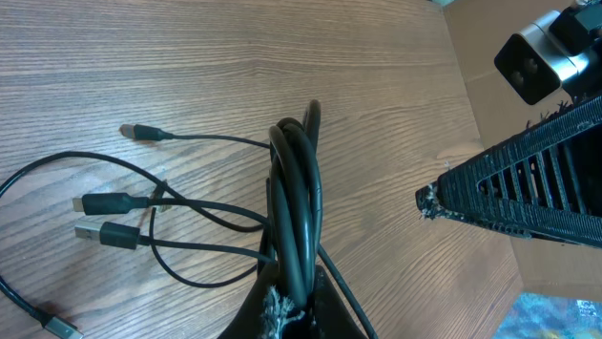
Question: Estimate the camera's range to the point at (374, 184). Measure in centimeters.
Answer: Roughly 53.7 cm

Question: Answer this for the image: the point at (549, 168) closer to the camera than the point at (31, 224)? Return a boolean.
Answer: True

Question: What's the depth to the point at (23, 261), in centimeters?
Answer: Roughly 25.3 cm

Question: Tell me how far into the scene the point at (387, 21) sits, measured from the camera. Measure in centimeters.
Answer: Roughly 65.9 cm

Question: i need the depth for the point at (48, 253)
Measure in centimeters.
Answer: Roughly 26.3 cm

